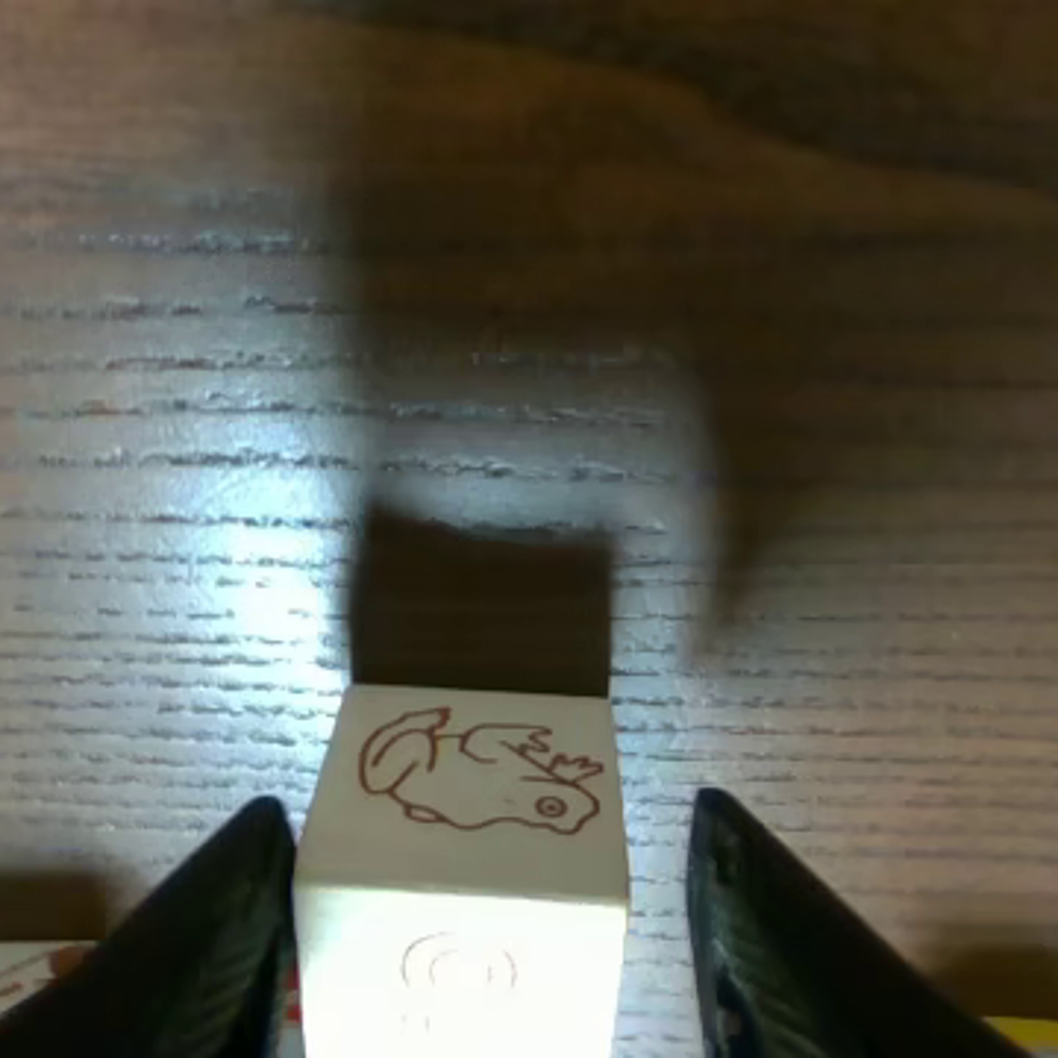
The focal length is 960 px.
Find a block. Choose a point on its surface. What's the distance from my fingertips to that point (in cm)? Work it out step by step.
Where the fingertips would meet: pixel (471, 875), depth ≈ 9.5 cm
Block: pixel (459, 880), depth ≈ 8.5 cm
Ahead = object depth − fingertip depth = 8.5 − 9.5 = -1.0 cm
Right of the fingertips ≈ -0.1 cm
Down from the fingertips ≈ -0.3 cm
Straight-line distance = √(ahead² + right² + down²) = √((-1.0)² + (-0.1)² + (-0.3)²) = 1.0 cm
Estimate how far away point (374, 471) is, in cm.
9.9
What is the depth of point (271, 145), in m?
0.085
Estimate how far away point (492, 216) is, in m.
0.087
